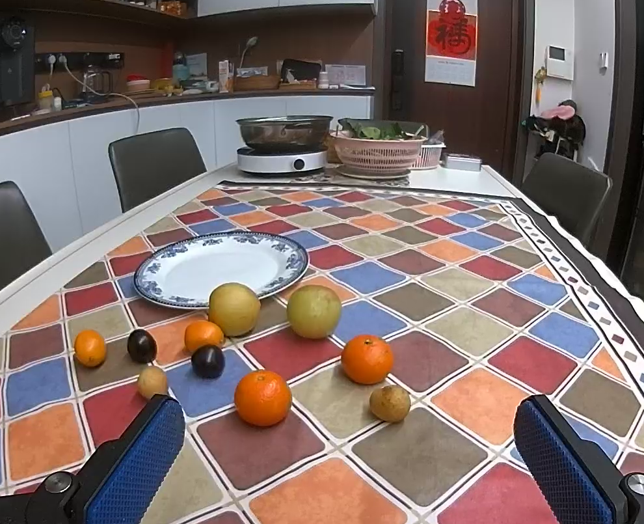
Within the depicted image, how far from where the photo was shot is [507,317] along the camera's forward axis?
1.269 ft

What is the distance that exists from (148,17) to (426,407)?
7.650 feet

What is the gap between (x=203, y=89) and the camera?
215.1cm

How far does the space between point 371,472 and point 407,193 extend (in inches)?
28.83

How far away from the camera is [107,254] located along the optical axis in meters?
0.55

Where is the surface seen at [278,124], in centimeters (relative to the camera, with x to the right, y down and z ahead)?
(-11.0, -33.8, 94.2)

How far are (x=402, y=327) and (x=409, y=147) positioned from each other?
0.66 meters

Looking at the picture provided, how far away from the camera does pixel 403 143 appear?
0.91m

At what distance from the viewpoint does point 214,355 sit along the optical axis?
30.7cm

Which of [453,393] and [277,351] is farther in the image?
[277,351]

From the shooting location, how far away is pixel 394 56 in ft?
7.56

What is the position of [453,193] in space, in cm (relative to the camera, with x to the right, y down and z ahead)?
(30.0, -15.9, 88.1)

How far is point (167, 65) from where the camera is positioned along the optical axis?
222.4 cm

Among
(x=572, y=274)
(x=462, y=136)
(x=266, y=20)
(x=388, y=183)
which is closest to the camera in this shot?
(x=572, y=274)

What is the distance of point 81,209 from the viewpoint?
1.20 m

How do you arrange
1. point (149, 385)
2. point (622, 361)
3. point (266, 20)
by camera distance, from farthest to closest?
point (266, 20) > point (622, 361) > point (149, 385)

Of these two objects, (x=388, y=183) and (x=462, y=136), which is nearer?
(x=388, y=183)

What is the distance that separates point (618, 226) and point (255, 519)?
215.3 cm

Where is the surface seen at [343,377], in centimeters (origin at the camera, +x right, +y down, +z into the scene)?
(1.7, 9.2, 31.1)

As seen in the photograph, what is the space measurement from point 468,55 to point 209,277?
8.010 feet

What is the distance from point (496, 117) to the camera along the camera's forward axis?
232.5 centimetres

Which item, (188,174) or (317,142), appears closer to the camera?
(317,142)

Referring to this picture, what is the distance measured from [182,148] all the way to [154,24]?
1361 mm
